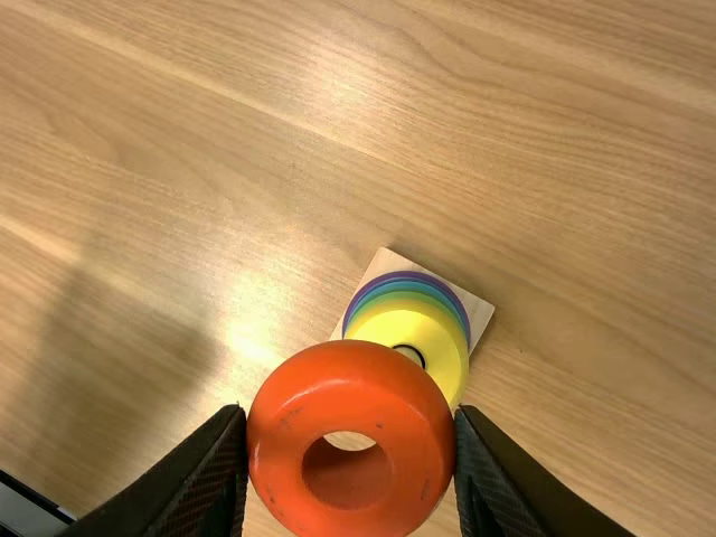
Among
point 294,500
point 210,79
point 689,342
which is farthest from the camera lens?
point 210,79

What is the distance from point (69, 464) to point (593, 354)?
39.1 cm

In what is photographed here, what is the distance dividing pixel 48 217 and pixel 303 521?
13.90 inches

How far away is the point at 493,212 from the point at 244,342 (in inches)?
7.76

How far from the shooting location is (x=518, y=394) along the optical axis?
0.288 metres

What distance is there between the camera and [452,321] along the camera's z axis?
17.5cm

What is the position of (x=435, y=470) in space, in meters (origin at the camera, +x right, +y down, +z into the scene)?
(0.016, 0.038, 0.083)

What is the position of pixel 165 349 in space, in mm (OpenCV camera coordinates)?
(-139, 59, 323)

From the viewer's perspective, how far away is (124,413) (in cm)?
32.6

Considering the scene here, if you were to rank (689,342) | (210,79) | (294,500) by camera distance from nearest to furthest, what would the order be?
(294,500) < (689,342) < (210,79)

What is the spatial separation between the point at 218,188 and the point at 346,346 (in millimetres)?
260

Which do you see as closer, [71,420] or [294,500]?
[294,500]

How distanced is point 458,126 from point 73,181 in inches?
11.57

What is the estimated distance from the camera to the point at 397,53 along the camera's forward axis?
0.301 m

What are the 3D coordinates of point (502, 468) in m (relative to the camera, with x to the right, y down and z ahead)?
(0.026, 0.034, 0.074)

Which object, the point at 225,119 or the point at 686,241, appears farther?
the point at 225,119

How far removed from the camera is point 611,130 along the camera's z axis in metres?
0.281

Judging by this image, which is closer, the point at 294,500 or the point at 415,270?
the point at 294,500

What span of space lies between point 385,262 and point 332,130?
103 millimetres

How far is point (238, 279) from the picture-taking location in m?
0.316

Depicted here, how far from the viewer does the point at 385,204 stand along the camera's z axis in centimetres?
30.2

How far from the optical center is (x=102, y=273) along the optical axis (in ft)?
1.086

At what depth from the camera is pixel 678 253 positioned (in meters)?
0.275
